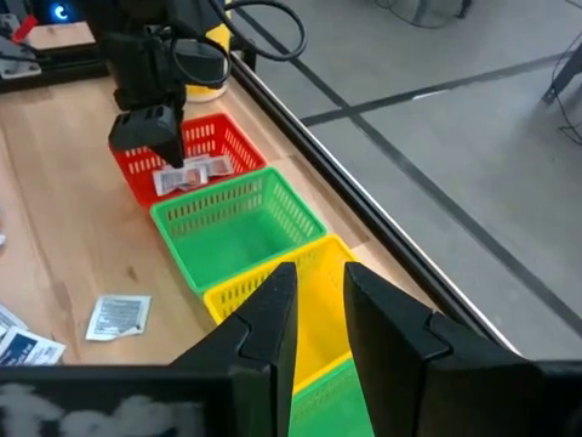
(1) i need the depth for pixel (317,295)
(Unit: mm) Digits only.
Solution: 428
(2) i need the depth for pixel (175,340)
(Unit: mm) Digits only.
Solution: 376
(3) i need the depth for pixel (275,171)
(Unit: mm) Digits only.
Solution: 462
